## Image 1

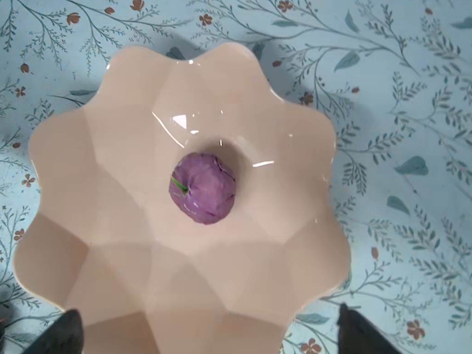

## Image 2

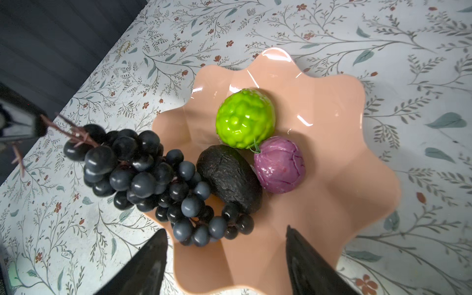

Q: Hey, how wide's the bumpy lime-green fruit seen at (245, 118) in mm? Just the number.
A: 66
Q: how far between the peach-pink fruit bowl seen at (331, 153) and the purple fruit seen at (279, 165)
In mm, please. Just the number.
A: 61
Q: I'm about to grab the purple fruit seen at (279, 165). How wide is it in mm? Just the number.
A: 48
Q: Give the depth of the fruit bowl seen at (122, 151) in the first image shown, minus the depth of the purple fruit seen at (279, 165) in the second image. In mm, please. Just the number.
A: 125
